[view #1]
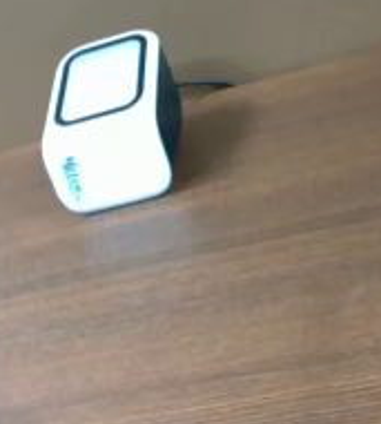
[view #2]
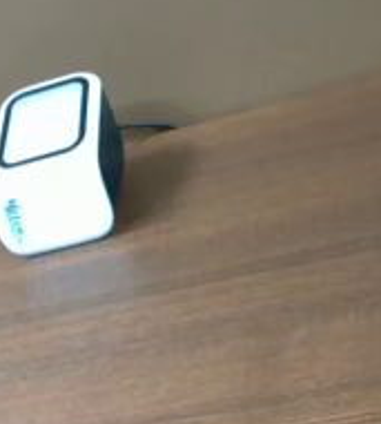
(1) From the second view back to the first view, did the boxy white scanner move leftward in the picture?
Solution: no
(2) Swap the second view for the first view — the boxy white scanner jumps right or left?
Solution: right
